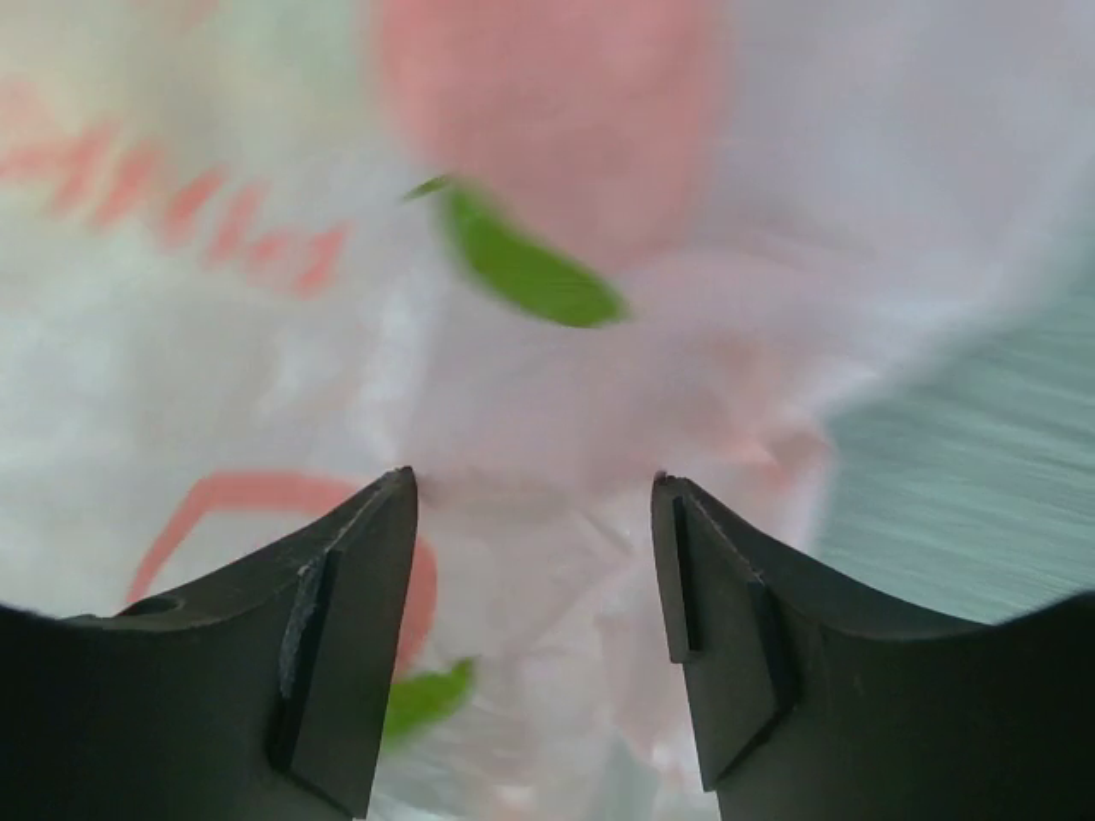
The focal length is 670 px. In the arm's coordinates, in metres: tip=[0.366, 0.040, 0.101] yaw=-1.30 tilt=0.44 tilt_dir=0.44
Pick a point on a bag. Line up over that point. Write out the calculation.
Bag: at (565, 344)
Where the gripper would land: (564, 345)
Error right in the image ≈ 0.000 m
Error up in the image ≈ 0.000 m
Image right, in the arm's axes = (cos(yaw), sin(yaw)) = (cos(-1.30), sin(-1.30)) = (0.267, -0.964)
Image up, in the arm's axes = (-sin(yaw), cos(yaw)) = (0.964, 0.267)
Move = error right × image right + error up × image up = 0.000 × (0.267, -0.964) + 0.000 × (0.964, 0.267) = (0.000, 0.000) m
New position = tip + move = (0.366, 0.040) + (0.000, 0.000) = (0.366, 0.040) m
Length of the move = √(0.000² + 0.000²) = 0.000 m
Lined up before moving (within 0.02 m)? 0.000 < 0.02, so yes
